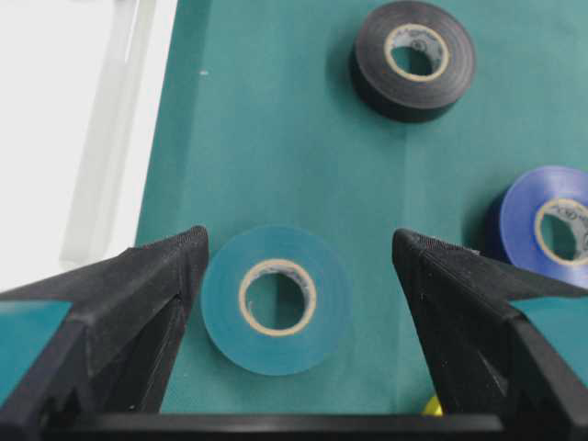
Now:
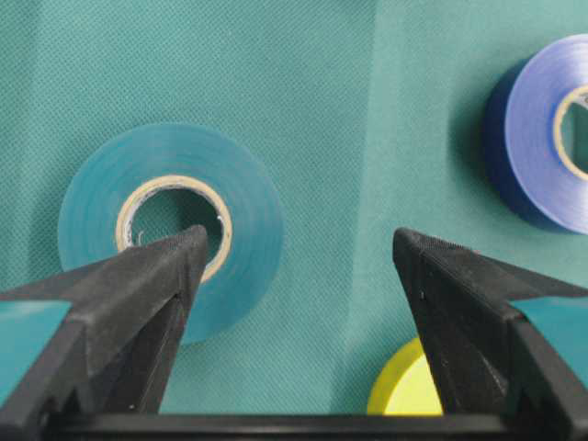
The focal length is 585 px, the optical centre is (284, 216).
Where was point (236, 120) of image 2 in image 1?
[313, 226]
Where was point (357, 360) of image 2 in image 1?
[406, 399]
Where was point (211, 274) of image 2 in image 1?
[302, 326]
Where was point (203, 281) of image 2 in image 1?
[297, 331]
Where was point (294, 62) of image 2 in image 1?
[351, 188]
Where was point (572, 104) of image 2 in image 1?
[547, 214]
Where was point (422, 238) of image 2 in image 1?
on the gripper
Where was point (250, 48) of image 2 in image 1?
[321, 179]
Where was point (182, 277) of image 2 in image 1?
on the gripper
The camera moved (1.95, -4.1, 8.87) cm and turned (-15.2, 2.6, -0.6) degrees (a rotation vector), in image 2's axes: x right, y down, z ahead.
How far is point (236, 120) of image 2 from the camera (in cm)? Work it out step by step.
Same point in image 1: (313, 226)
Lens distortion: small
Without the rotation = (313, 226) rotated by (15.2, -2.6, 0.6) degrees = (287, 68)
Parallax in y = 68 − 120 = -52 px
Pixels from centre = 68 − 216 = -148 px
Depth = (focal length × move down − pixels from centre × move ahead) / parallax = (585 × (-4.1) − (-148) × 8.87) / (-52) = (-2398.5 − (-1312.76)) / (-52) = -1085.74 / (-52) = 20.9 cm
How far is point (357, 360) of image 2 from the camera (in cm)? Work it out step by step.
Same point in image 1: (406, 399)
Lens distortion: small
Without the rotation = (406, 399) rotated by (15.2, -2.6, 0.6) degrees = (373, 238)
Parallax in y = 238 − 360 = -122 px
Pixels from centre = 238 − 216 = 22 px
Depth = (focal length × move down − pixels from centre × move ahead) / parallax = (585 × (-4.1) − 22 × 8.87) / (-122) = (-2398.5 − 195.14) / (-122) = -2593.64 / (-122) = 21.3 cm
